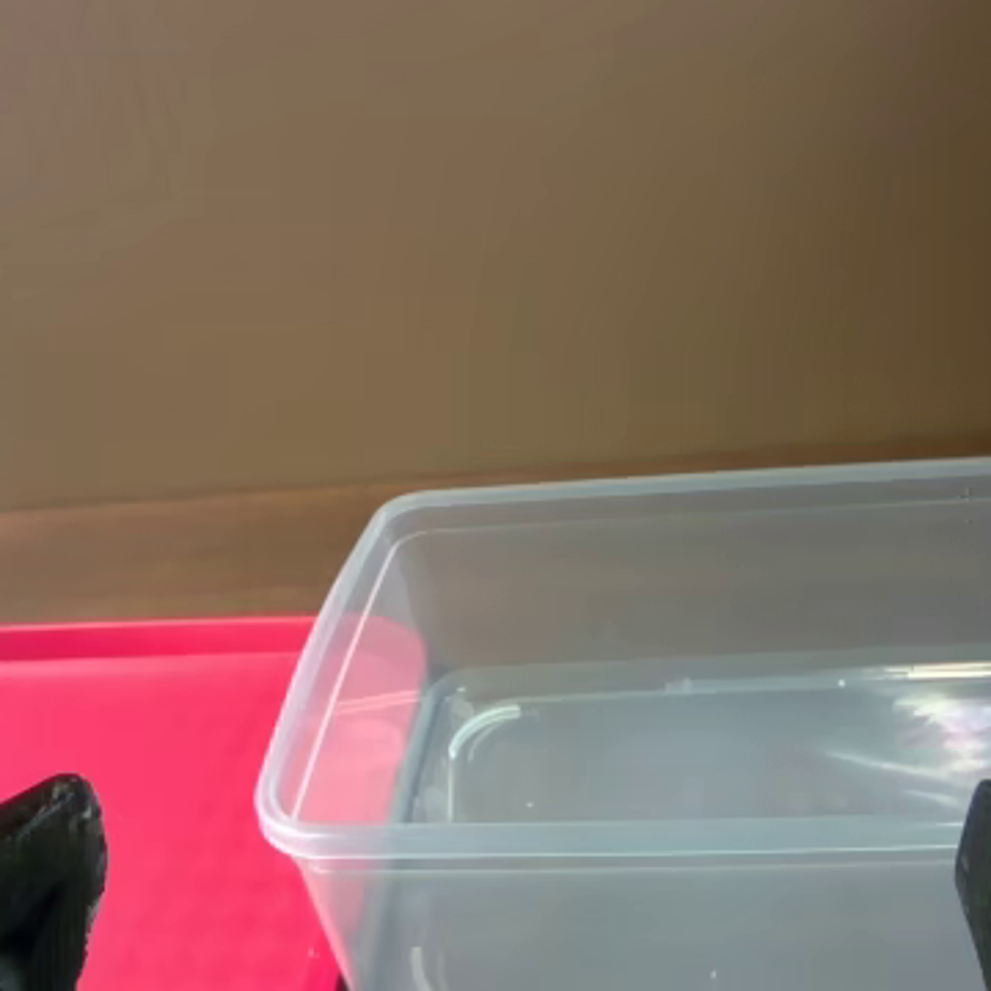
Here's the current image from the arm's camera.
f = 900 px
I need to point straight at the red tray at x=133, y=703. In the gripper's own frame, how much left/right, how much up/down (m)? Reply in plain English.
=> It's 0.190 m to the left and 0.194 m down in the gripper's frame.
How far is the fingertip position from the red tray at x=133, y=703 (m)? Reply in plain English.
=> Around 0.381 m to the red tray.
